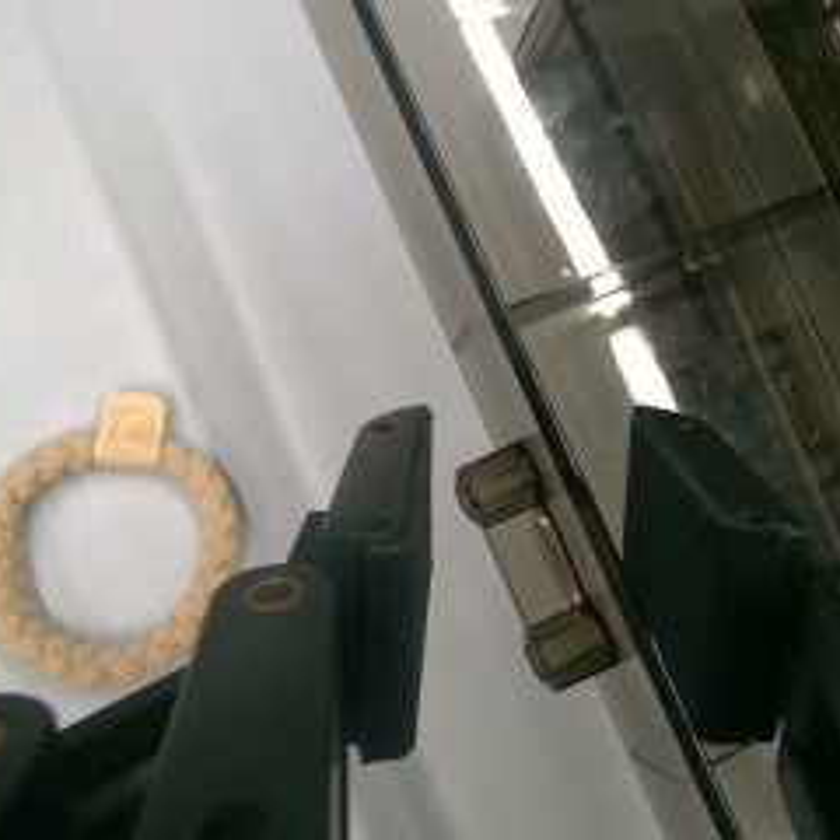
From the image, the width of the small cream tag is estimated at 1.4 cm.
